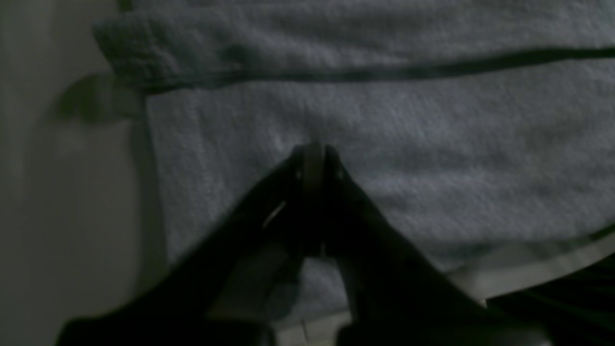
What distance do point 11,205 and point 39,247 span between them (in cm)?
2.3

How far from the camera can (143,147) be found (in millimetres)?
111

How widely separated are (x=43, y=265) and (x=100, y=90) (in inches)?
3.09

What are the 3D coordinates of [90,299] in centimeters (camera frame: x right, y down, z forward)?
(-9.5, 5.3, 11.0)

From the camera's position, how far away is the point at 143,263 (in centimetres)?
11.1

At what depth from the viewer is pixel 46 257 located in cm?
10.9

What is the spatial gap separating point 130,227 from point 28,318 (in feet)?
0.197

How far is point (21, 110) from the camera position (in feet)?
0.360

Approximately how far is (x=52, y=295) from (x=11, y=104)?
0.084m

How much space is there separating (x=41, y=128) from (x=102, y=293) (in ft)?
0.247

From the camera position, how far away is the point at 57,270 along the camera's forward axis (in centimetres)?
10.9

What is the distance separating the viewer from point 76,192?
0.110 meters

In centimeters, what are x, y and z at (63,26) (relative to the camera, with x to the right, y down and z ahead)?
(-10.8, -6.4, 11.0)

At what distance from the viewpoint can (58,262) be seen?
109 mm

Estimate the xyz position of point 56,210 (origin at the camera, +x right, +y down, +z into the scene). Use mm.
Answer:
(-110, 15, 110)

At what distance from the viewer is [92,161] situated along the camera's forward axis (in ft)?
0.363

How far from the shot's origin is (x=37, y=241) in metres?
0.109

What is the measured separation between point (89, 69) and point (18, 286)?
9.8 centimetres
